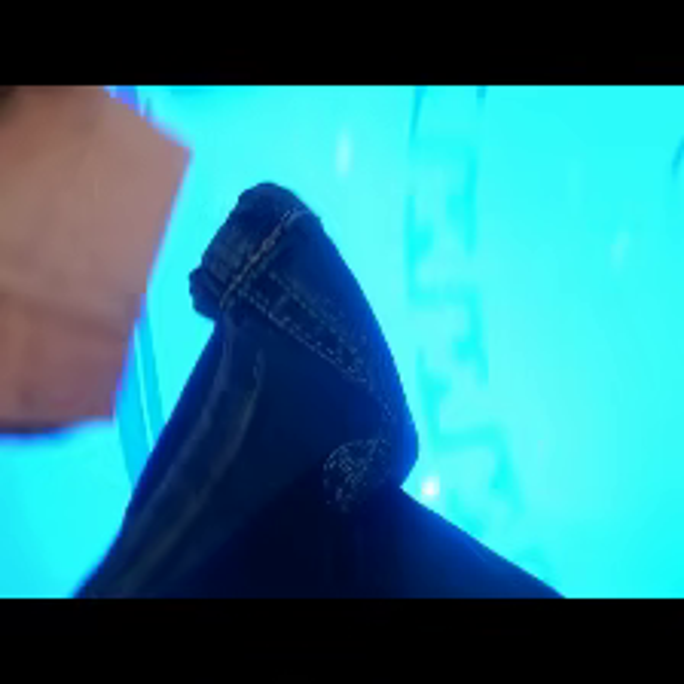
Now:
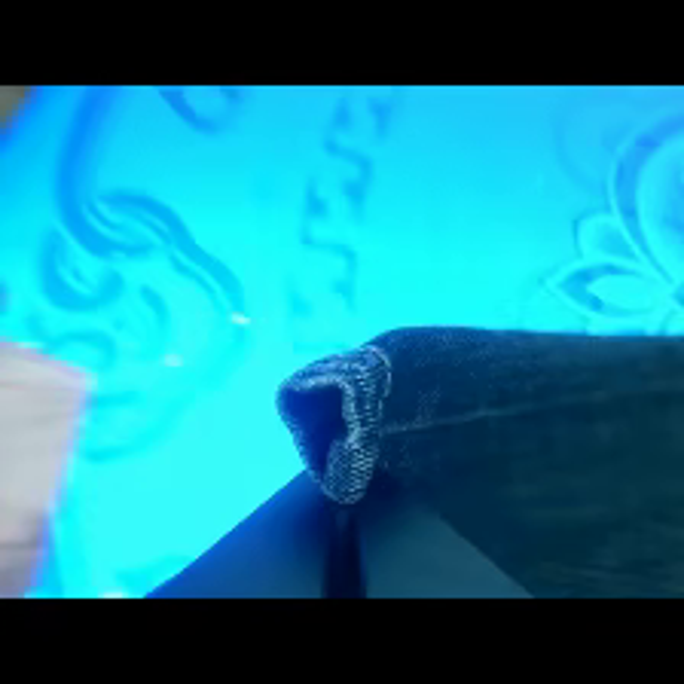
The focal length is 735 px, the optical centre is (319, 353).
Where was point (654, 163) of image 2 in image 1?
out of view
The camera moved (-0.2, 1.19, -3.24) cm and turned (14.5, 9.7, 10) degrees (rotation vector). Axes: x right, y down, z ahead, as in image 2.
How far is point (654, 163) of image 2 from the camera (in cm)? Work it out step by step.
Match in image 1: out of view, so can't triangulate
Depth: about 43.9 cm
